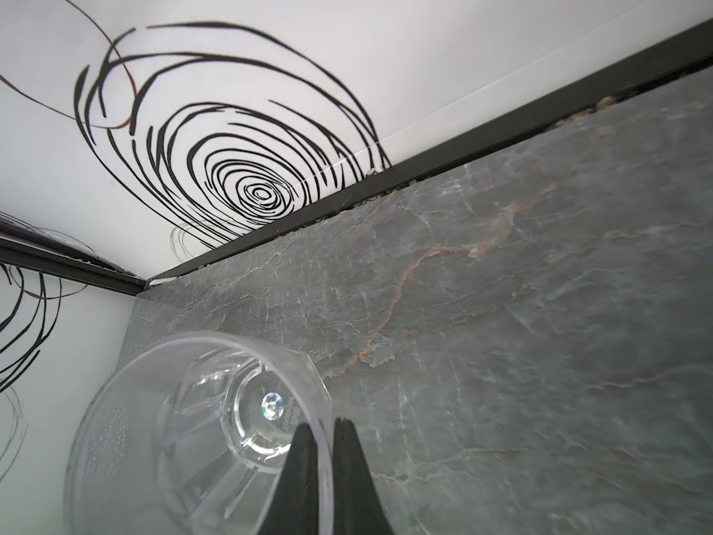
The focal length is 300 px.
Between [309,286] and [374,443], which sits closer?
[374,443]

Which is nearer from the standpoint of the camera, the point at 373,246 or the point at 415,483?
the point at 415,483

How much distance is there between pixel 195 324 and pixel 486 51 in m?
0.38

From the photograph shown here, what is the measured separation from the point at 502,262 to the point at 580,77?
0.419 ft

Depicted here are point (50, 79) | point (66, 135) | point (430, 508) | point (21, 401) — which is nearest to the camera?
point (430, 508)

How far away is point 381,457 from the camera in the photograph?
0.18m

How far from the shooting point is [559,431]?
143mm

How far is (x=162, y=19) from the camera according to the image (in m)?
0.18

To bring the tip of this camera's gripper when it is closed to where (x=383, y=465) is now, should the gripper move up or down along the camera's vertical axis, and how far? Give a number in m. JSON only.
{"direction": "down", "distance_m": 0.058}

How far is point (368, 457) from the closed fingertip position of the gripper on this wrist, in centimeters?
11.0

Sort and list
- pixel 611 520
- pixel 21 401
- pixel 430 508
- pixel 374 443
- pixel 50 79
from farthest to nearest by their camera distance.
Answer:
1. pixel 21 401
2. pixel 50 79
3. pixel 374 443
4. pixel 430 508
5. pixel 611 520

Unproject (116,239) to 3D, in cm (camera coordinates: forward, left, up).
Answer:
(45.2, 39.8, 4.3)

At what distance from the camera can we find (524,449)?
14.7 centimetres

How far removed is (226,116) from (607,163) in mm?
259

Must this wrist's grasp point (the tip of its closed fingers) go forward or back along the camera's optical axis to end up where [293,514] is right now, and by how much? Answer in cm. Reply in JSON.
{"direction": "back", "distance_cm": 3.5}

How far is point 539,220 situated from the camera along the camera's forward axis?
6.85 inches

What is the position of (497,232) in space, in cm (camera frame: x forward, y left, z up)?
(18.5, -8.0, 1.9)

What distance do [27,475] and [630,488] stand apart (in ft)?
2.37

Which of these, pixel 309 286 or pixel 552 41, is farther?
pixel 309 286

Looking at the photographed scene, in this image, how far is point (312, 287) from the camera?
25.9 cm

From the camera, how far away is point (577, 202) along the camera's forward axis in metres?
0.17

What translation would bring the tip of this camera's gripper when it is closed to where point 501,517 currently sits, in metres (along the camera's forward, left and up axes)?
(0.050, -0.076, -0.056)

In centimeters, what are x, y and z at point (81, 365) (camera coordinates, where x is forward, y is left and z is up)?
(48.9, 50.0, -16.6)

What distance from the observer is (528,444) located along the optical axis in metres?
0.15

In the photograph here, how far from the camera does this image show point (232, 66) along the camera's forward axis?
0.679 ft

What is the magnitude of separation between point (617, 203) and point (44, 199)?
59.6 cm

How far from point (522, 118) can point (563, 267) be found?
10.8 centimetres
